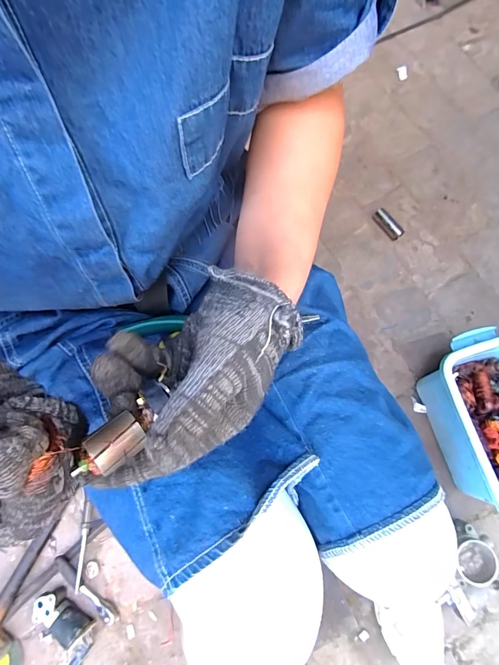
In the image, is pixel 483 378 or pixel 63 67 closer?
pixel 63 67

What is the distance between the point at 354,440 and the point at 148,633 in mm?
620

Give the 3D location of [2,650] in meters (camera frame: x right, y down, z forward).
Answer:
(-0.410, 0.529, 0.600)

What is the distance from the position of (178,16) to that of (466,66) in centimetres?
109.9

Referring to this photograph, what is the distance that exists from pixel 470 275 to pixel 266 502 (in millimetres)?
747

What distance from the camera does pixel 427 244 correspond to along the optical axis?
2.647 ft

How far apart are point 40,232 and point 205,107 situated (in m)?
0.119

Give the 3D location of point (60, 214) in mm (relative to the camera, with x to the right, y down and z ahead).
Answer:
(-108, -67, 206)

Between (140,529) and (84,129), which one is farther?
(140,529)

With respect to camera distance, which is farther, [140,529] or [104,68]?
[140,529]

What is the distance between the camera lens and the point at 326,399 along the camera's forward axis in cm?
29.2

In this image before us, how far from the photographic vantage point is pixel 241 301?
206 mm

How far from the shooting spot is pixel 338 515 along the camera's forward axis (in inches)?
9.98

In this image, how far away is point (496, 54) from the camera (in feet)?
3.026

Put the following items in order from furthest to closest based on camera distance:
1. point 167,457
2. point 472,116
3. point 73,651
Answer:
point 472,116 → point 73,651 → point 167,457

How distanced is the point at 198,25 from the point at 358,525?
0.303 metres

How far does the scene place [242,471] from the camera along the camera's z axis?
0.260 meters

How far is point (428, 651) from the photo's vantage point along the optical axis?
0.543 m

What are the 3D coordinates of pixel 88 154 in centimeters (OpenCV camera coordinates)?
(-9.1, -10.1, 20.5)

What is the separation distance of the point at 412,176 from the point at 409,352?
1.418 feet

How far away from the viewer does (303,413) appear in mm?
294

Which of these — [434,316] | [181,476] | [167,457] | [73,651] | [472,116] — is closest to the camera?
[167,457]

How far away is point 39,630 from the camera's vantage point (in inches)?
24.72
